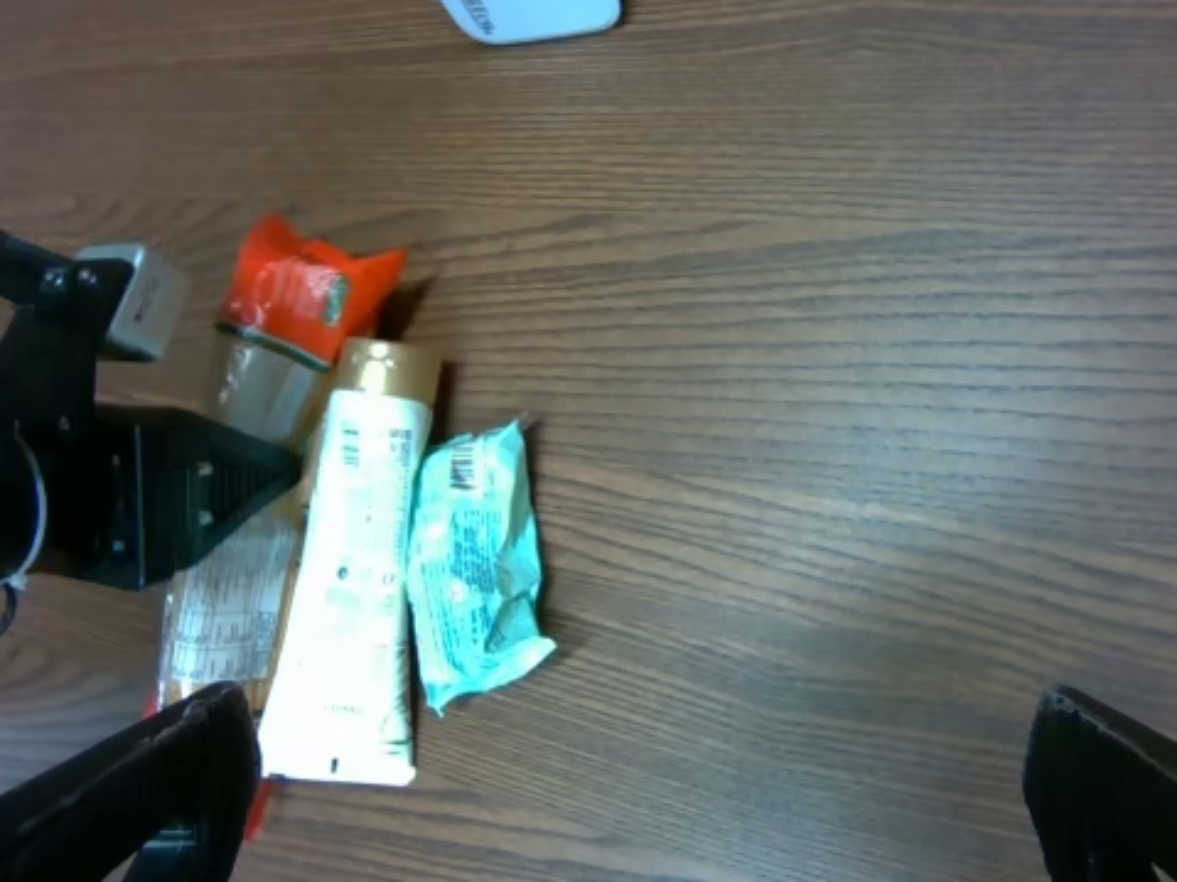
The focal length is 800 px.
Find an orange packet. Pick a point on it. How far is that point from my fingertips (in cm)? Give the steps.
Where the fingertips would meet: at (635, 728), depth ≈ 9.5 cm
Orange packet: at (308, 293), depth ≈ 38.5 cm
Ahead = object depth - fingertip depth = 38.5 - 9.5 = 29.0 cm
Right of the fingertips ≈ -15.9 cm
Down from the fingertips ≈ -10.4 cm
Total distance = √(ahead² + right² + down²) = √(29.0² + (-15.9)² + (-10.4)²) = 34.7 cm
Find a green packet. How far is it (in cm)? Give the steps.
Location: (482, 647)
Opposite edges: (454, 439), (491, 690)
Size in the image = √((491 - 454)² + (690 - 439)²) = 254 px
Real size ≈ 11.3 cm
Distance from the camera = focal length · real size / size in the image = 800 · 11.3 / 254 = 35.6 cm
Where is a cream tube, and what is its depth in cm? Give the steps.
Location: (335, 723)
Opposite edges: (335, 779), (362, 340)
Size in the image = √((362 - 335)² + (779 - 340)²) = 440 px
Real size ≈ 21.2 cm
Distance from the camera = focal length · real size / size in the image = 800 · 21.2 / 440 = 38.5 cm
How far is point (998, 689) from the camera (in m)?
0.314
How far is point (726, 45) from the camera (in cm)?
38.0
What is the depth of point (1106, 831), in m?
0.079
